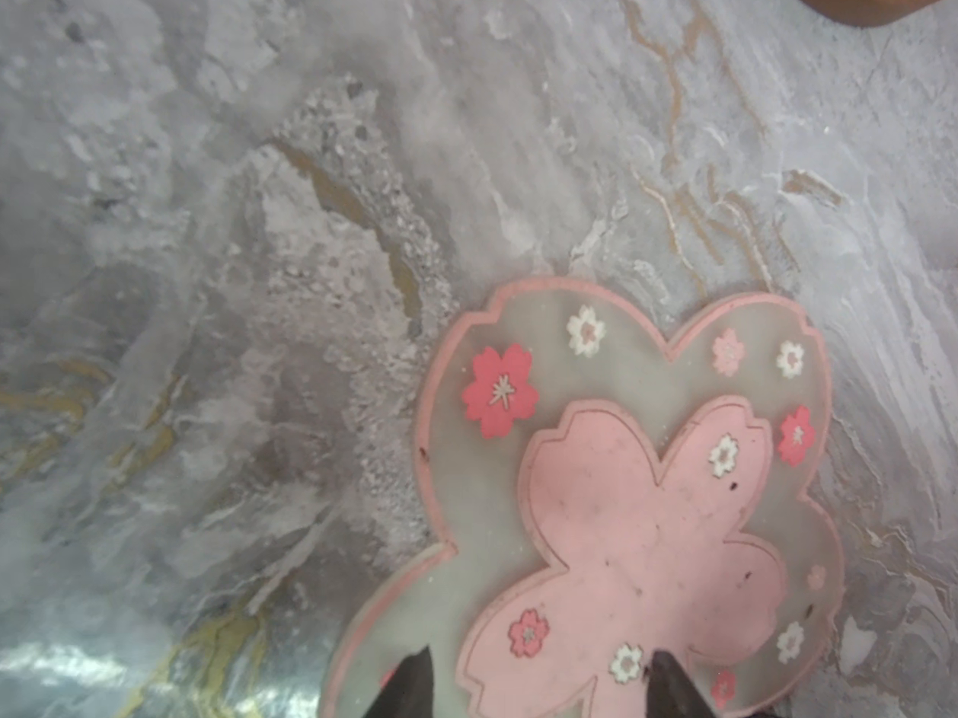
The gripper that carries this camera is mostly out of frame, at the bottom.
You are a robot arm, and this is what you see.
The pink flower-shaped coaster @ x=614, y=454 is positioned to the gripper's right.
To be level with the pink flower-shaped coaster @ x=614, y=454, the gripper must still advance 4 centimetres.
